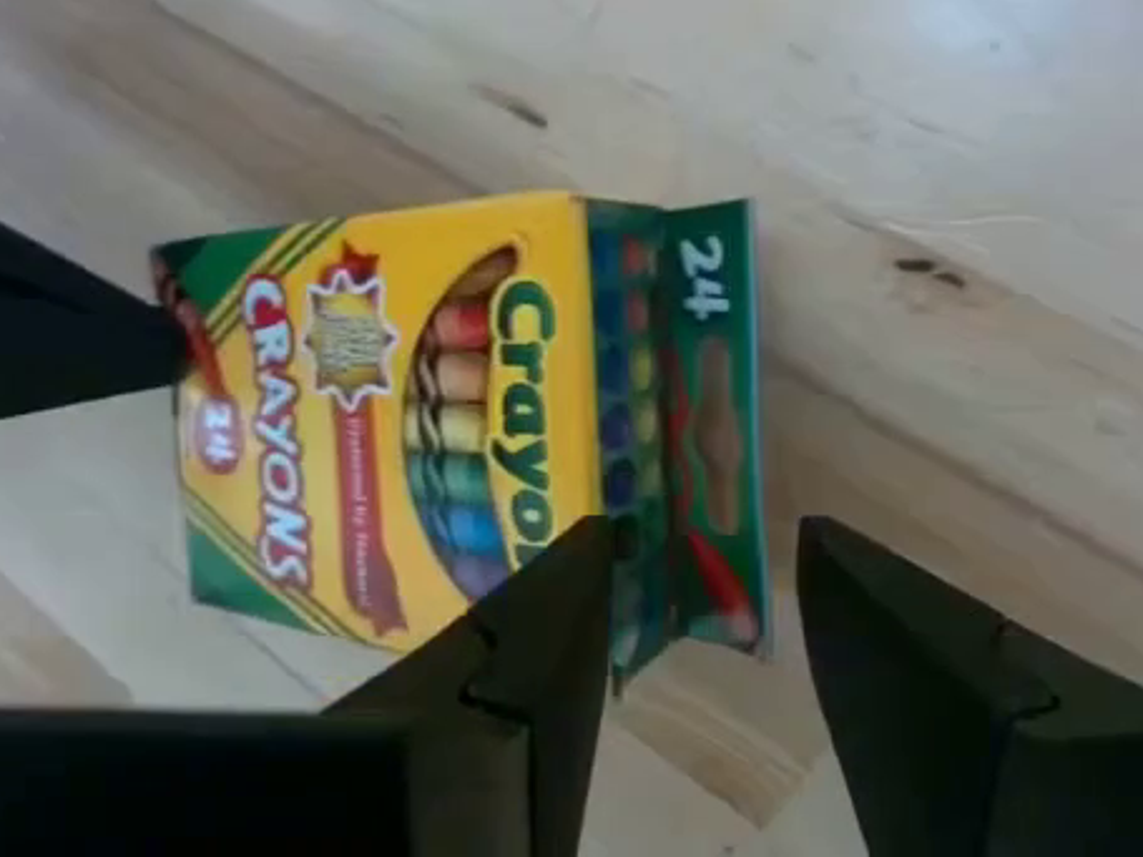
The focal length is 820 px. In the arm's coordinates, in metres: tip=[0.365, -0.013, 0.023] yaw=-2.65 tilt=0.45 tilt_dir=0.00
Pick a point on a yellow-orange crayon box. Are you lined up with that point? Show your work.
Yellow-orange crayon box: at (385, 395)
Going straight down, the gripper lands at: (756, 500)
Error right in the picture ≈ -0.066 m
Error up in the picture ≈ 0.015 m
Picture right, in the arm's axes = (cos(yaw), sin(yaw)) = (cos(-2.65), sin(-2.65)) = (-0.882, -0.472)
Picture up, in the arm's axes = (-sin(yaw), cos(yaw)) = (0.472, -0.882)
Move = error right · picture right + error up · picture up = -0.066 · (-0.882, -0.472) + 0.015 · (0.472, -0.882) = (0.065, 0.018) m
Target = tip + move = (0.365, -0.013) + (0.065, 0.018) = (0.430, 0.005) m
Length of the move = √(0.065² + 0.018²) = 0.067 m
Lined up (within 0.02 m)? 0.067 ≥ 0.02, so no
